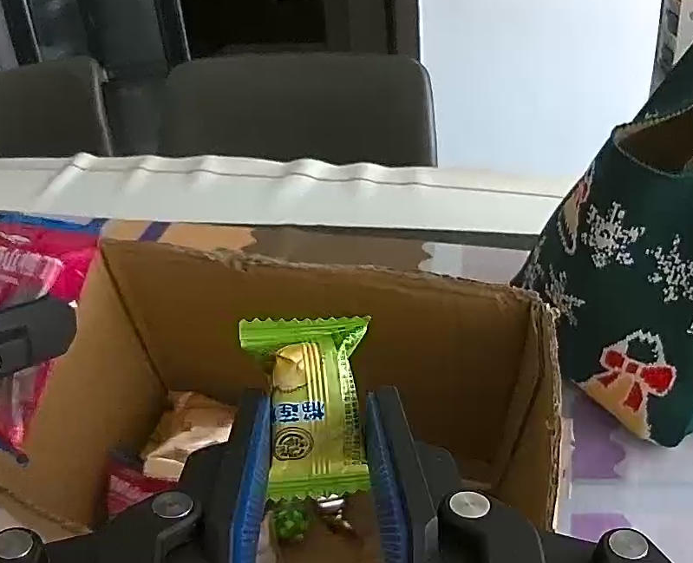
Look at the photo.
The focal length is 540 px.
<question>How far is the spot at (x=220, y=29) away from the spot at (x=521, y=155)? I need it in cm. Use a full sentence.</question>
<answer>The straight-line distance between the spot at (x=220, y=29) and the spot at (x=521, y=155) is 260.1 centimeters.</answer>
<question>How far is the spot at (x=471, y=223) away from the spot at (x=584, y=22)? I need it in cm. Use a full sentence.</question>
<answer>The straight-line distance between the spot at (x=471, y=223) and the spot at (x=584, y=22) is 88.6 centimeters.</answer>
<question>How far is the spot at (x=542, y=42) away from the spot at (x=388, y=350)? I need it in cm. Use a full sentence.</question>
<answer>The straight-line distance between the spot at (x=542, y=42) and the spot at (x=388, y=350) is 114.6 centimeters.</answer>
<question>Where along the depth axis is the spot at (x=388, y=350), counting from the camera? I need it in cm. Use a full sentence.</question>
<answer>The camera sees the spot at (x=388, y=350) at a depth of 25.8 centimeters.</answer>
<question>Would you say the spot at (x=595, y=517) sits under 10 centimeters away from the camera?</question>
<answer>No.</answer>
<question>So how far away from us is the spot at (x=584, y=22) in this picture? I need it in cm. Use a full sentence.</question>
<answer>Relative to the camera, the spot at (x=584, y=22) sits at a depth of 106.3 centimeters.</answer>
